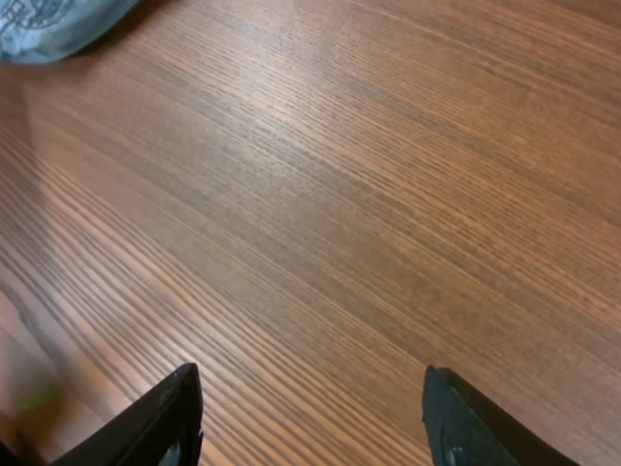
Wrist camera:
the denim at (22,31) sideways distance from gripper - 24 centimeters left
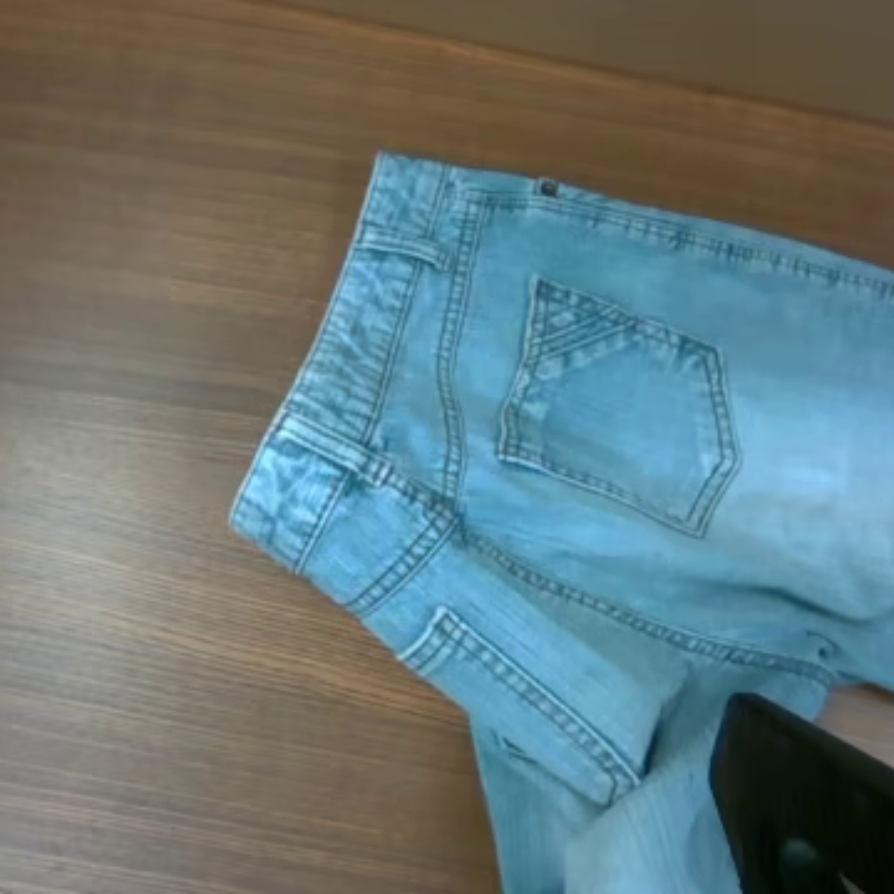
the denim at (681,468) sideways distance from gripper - 18 centimeters right
